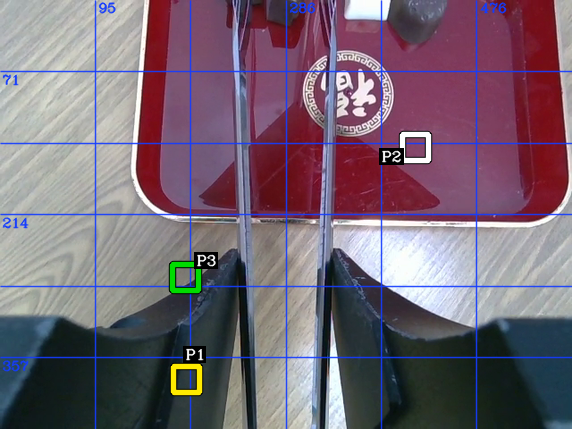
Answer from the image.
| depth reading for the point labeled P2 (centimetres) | 20.9 |
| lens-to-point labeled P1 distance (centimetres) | 7.1 |
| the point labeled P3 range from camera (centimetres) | 19.9 |
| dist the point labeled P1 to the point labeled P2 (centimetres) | 18.5 |
